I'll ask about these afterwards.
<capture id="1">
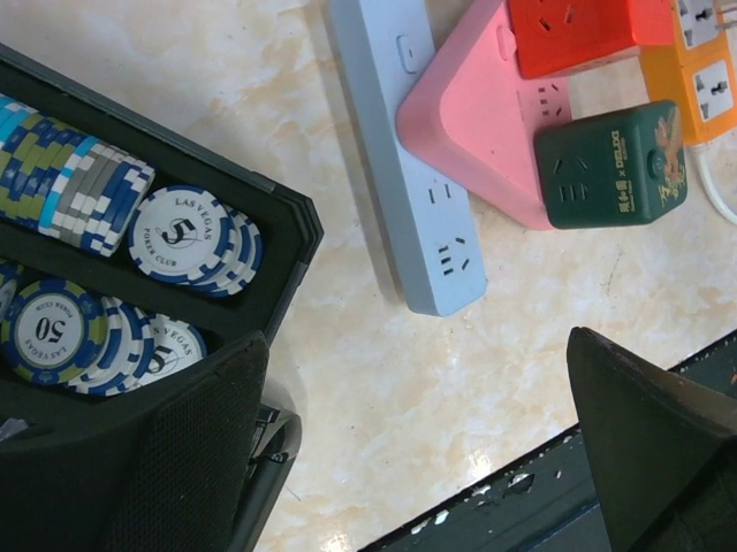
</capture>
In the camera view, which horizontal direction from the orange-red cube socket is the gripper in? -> left
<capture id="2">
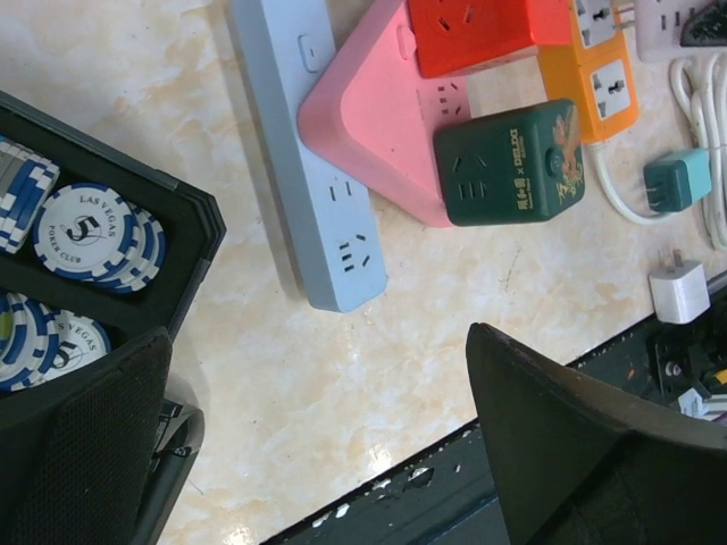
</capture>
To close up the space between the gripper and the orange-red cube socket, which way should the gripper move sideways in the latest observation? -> right
